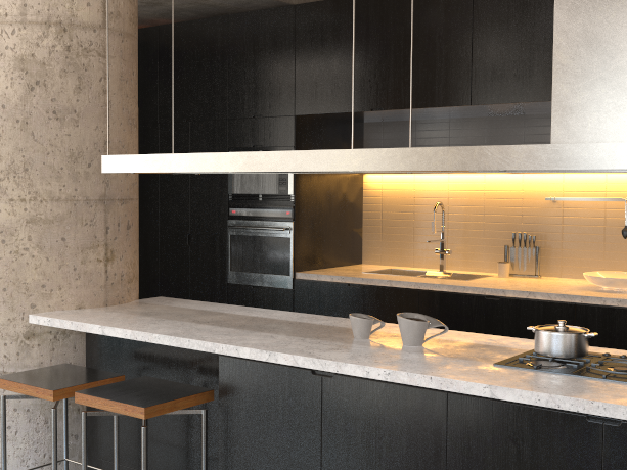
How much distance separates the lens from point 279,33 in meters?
7.08

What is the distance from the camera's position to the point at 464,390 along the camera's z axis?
3.28m

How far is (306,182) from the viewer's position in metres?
7.19

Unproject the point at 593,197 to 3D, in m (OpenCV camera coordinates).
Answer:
(2.02, -0.27, 6.79)

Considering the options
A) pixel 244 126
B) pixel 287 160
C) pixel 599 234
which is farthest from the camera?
pixel 244 126

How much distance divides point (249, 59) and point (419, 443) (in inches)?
178

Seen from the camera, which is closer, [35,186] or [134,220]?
[35,186]

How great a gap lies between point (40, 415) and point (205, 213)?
304 centimetres

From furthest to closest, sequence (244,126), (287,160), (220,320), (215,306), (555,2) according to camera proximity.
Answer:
(244,126) → (215,306) → (220,320) → (287,160) → (555,2)

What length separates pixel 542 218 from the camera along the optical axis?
7016 millimetres

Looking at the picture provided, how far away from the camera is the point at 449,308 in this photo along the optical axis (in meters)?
6.35

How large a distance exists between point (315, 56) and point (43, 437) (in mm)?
3525

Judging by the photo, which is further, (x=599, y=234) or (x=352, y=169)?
(x=599, y=234)

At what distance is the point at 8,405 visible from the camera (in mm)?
4847

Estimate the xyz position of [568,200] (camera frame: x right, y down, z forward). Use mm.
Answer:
(1869, -252, 6899)

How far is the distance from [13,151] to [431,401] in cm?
269

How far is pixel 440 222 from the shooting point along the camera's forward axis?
749 cm

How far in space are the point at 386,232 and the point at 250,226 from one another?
1.22m

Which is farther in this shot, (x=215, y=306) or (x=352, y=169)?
(x=215, y=306)

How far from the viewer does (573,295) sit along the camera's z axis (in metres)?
5.90

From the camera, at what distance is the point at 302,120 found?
7115mm

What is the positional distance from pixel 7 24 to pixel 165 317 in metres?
1.78

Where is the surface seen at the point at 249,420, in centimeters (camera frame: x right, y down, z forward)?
(-28, 79, 385)
